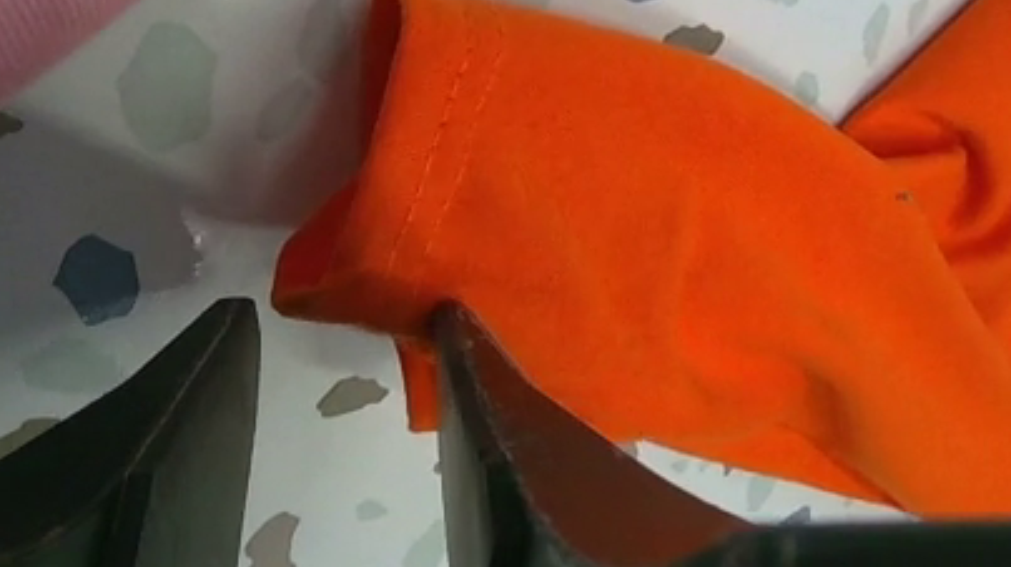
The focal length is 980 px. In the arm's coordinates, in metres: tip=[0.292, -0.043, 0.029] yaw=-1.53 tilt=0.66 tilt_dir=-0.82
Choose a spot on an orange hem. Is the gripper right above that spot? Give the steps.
Orange hem: at (583, 201)
Spot straight below the gripper: (324, 300)
Offset right in the picture ≈ 0.047 m
Offset up in the picture ≈ 0.007 m
Picture right, in the arm's axes = (cos(yaw), sin(yaw)) = (cos(-1.53), sin(-1.53)) = (0.041, -0.999)
Picture up, in the arm's axes = (-sin(yaw), cos(yaw)) = (0.999, 0.041)
Move = offset right × picture right + offset up × picture up = 0.047 × (0.041, -0.999) + 0.007 × (0.999, 0.041) = (0.009, -0.047) m
Goal = tip + move = (0.292, -0.043) + (0.009, -0.047) = (0.301, -0.090) m
Length of the move = √(0.009² + (-0.047)²) = 0.048 m
Lined up (within 0.02 m)? 0.048 ≥ 0.02, so no
